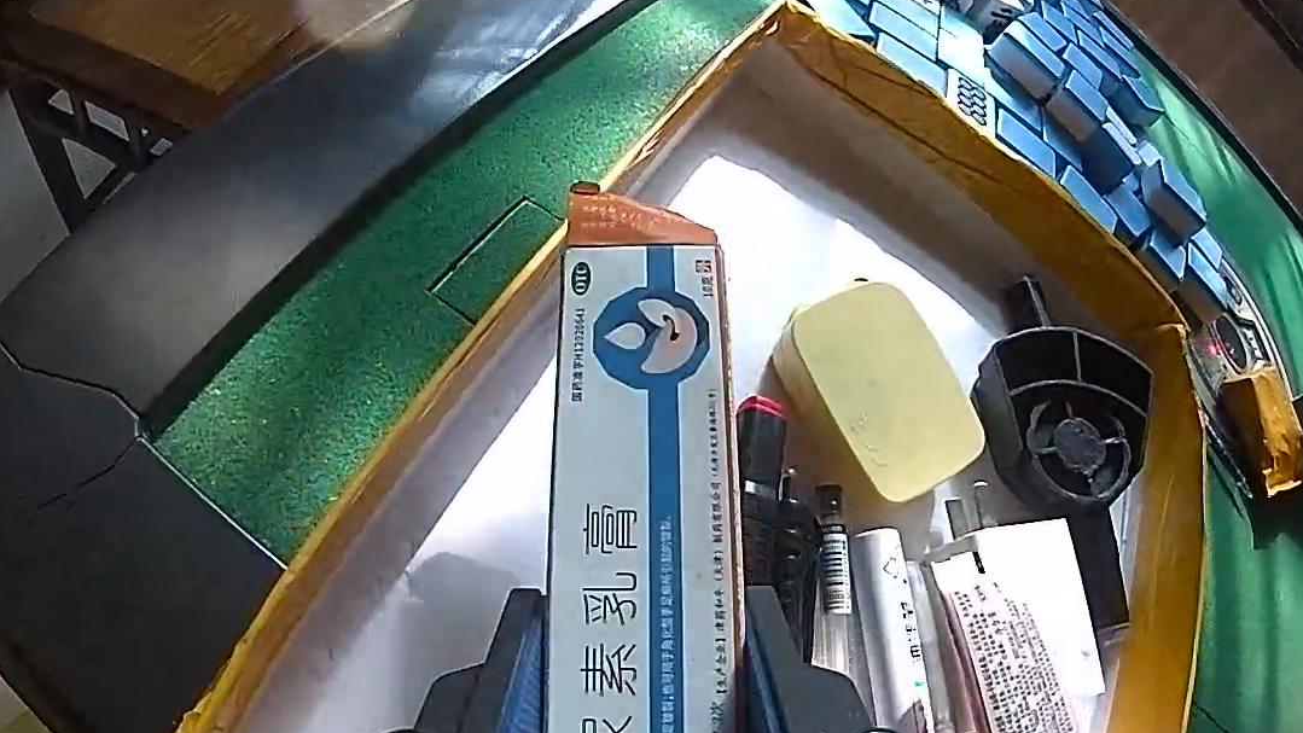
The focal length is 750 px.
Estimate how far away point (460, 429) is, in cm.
17.5
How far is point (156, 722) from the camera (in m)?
0.129
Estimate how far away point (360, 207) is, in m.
0.201
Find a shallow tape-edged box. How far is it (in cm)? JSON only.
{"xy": [1178, 495], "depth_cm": 22.3}
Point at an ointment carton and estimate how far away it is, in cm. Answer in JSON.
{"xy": [646, 544], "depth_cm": 11.2}
